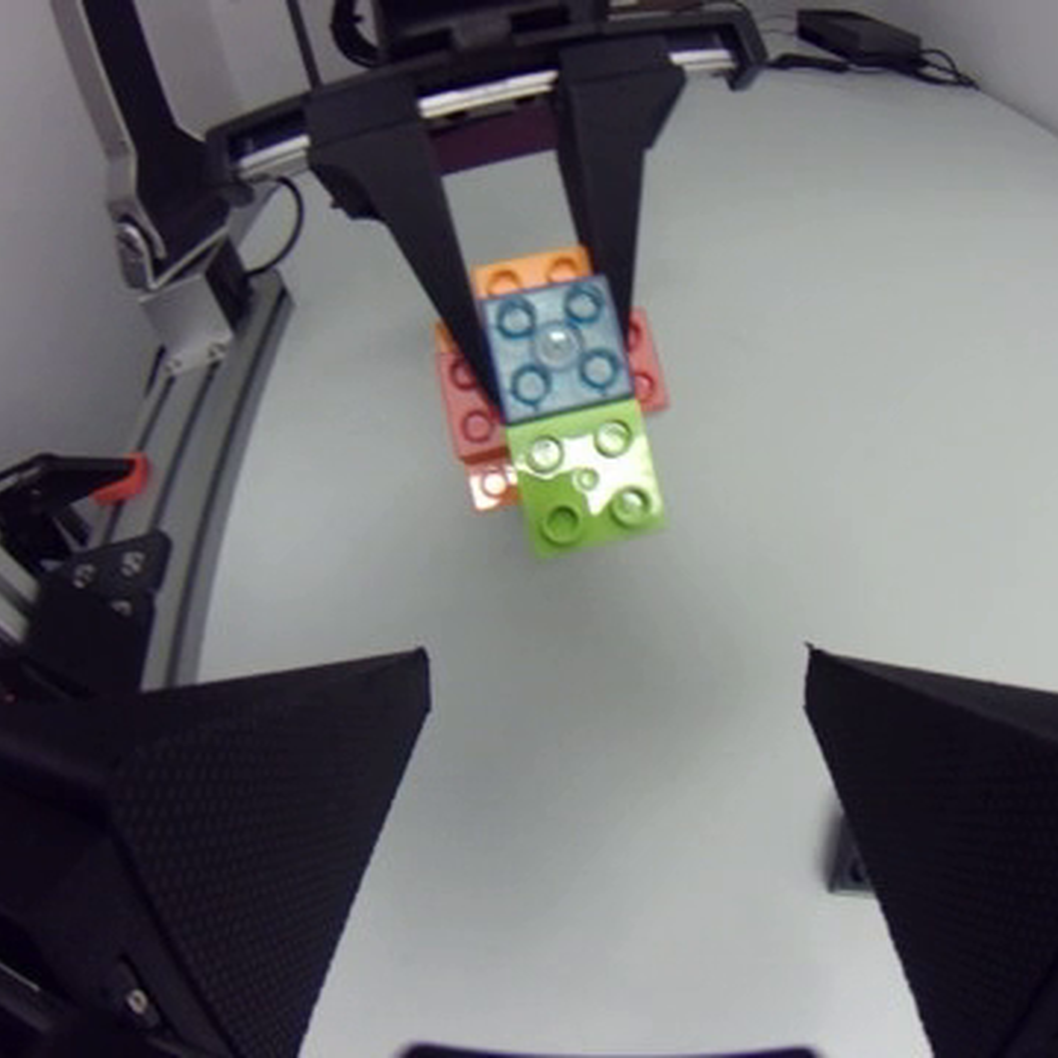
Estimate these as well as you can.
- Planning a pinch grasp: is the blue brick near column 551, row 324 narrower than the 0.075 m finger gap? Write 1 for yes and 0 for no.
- 1
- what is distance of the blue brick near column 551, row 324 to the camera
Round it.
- 15 cm.
